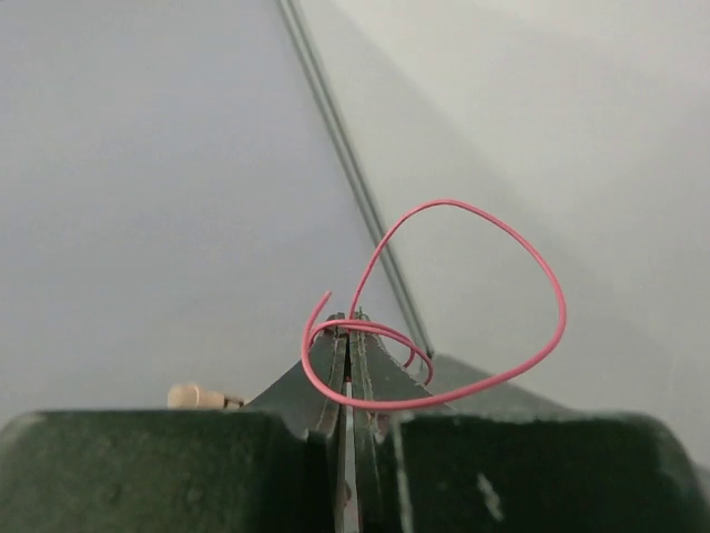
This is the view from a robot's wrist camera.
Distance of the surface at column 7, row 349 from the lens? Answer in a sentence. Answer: The surface at column 7, row 349 appears at a camera distance of 74.2 cm.
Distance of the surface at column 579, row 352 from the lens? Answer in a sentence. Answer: The surface at column 579, row 352 appears at a camera distance of 76.3 cm.
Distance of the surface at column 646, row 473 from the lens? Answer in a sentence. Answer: The surface at column 646, row 473 appears at a camera distance of 3.1 cm.
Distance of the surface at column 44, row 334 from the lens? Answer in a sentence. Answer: The surface at column 44, row 334 appears at a camera distance of 76.3 cm.
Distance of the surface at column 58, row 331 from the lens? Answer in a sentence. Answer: The surface at column 58, row 331 appears at a camera distance of 77.1 cm.
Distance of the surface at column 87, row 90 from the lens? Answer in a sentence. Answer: The surface at column 87, row 90 appears at a camera distance of 74.4 cm.
